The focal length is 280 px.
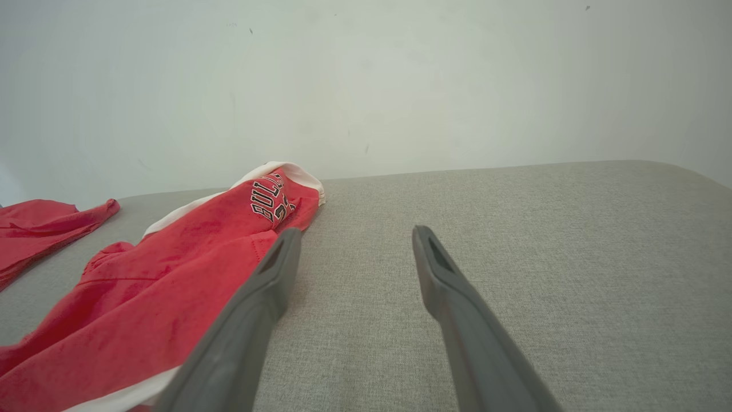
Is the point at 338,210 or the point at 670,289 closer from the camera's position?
the point at 670,289

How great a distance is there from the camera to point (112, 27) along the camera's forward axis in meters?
0.556

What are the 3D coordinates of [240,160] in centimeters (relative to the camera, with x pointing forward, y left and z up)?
(66.3, 30.4, 16.0)

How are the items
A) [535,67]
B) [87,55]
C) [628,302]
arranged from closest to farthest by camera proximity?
[628,302] → [535,67] → [87,55]

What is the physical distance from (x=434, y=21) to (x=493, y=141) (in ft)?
0.785

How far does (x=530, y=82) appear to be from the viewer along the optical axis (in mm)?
494

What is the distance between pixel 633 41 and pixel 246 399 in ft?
2.265

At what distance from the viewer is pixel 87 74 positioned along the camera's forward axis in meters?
0.615

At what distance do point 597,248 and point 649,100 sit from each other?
450 millimetres

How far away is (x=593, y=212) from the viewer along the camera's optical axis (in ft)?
0.933

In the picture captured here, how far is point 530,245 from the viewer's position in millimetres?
252

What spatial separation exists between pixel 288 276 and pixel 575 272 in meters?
0.230

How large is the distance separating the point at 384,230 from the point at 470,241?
8.7cm

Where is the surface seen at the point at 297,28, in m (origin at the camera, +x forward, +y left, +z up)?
(0.509, 0.132, 0.368)

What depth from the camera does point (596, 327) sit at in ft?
0.589

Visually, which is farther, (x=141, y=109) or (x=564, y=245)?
(x=141, y=109)

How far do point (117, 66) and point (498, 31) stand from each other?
2.608ft

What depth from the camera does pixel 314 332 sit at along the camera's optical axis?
207 millimetres

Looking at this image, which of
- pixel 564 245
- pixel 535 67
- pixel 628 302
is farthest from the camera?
pixel 535 67

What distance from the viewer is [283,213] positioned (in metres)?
0.289

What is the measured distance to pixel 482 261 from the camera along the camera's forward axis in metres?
0.241

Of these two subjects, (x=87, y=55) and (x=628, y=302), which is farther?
(x=87, y=55)

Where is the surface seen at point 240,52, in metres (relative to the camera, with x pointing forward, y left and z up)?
(0.545, 0.254, 0.348)
